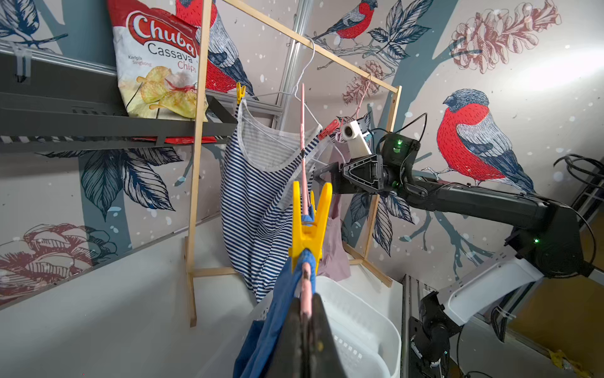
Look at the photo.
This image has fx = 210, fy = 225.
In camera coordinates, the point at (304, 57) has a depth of 87.6cm.
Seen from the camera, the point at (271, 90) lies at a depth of 87.8cm.
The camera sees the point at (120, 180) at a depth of 54.0cm.
